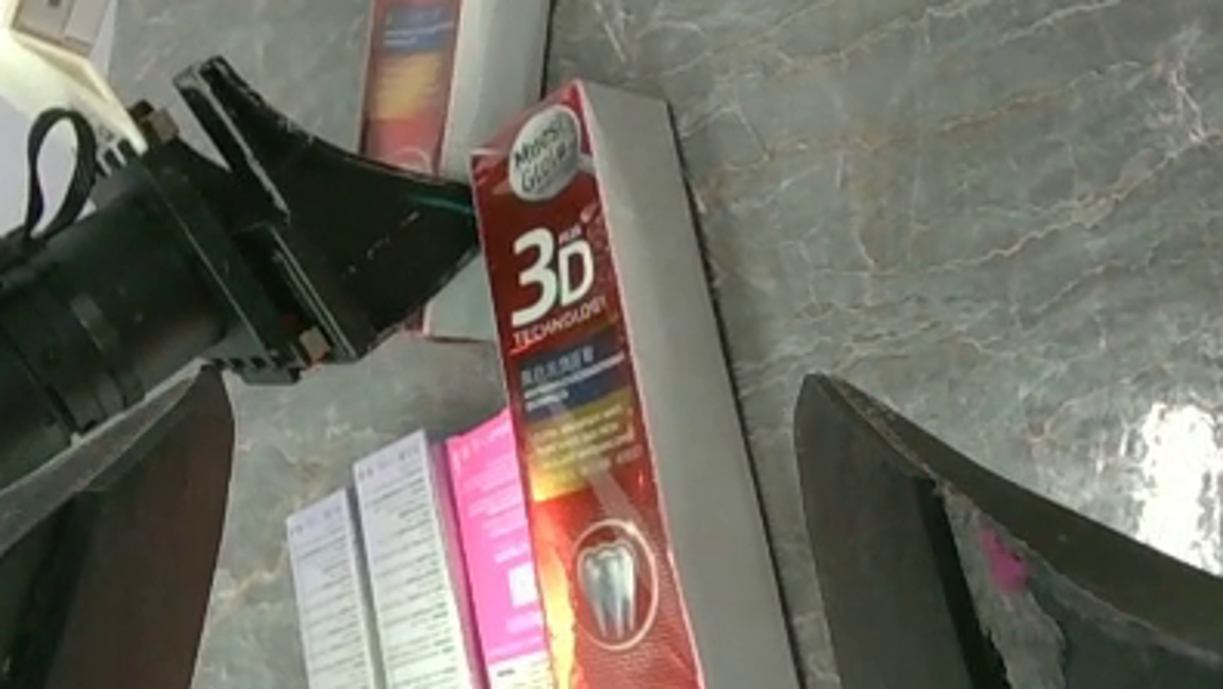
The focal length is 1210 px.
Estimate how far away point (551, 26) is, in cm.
43.9
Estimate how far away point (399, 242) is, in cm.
38.7
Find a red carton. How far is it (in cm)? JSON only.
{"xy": [662, 604], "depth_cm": 31.9}
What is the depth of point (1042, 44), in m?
0.300
